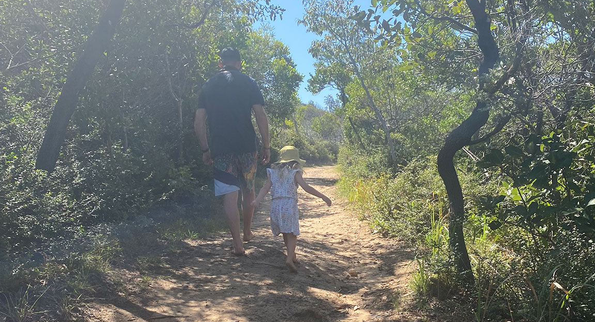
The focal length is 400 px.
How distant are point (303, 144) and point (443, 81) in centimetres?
2566

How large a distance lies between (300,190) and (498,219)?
9.80 meters

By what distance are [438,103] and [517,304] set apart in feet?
22.9

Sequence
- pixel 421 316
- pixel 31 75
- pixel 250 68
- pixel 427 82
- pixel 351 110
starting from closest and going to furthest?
1. pixel 421 316
2. pixel 427 82
3. pixel 31 75
4. pixel 250 68
5. pixel 351 110

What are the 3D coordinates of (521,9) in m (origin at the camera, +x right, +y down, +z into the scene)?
(1.77, -1.20, 3.19)

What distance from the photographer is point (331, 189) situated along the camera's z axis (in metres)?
12.9

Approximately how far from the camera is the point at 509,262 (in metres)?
3.08

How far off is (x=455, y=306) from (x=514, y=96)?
149 cm

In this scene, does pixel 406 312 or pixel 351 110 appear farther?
pixel 351 110

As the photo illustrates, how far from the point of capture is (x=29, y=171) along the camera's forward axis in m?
3.61

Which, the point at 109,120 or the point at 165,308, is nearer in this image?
the point at 165,308

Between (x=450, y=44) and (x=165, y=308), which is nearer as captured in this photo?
(x=165, y=308)

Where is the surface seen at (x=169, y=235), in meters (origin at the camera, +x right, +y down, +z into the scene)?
(-1.47, 0.86, 4.61)

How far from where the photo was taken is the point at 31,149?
4.65 metres

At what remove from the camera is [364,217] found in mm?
6566

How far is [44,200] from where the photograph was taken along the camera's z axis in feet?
11.2

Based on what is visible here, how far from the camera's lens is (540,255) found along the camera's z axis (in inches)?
113

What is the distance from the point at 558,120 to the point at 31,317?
391 cm

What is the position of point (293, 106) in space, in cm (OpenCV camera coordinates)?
(-16, -214, 1585)

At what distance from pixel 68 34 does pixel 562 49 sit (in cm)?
596

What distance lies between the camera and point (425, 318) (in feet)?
9.05

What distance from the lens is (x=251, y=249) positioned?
14.7 ft

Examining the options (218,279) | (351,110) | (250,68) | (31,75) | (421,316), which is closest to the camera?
(421,316)
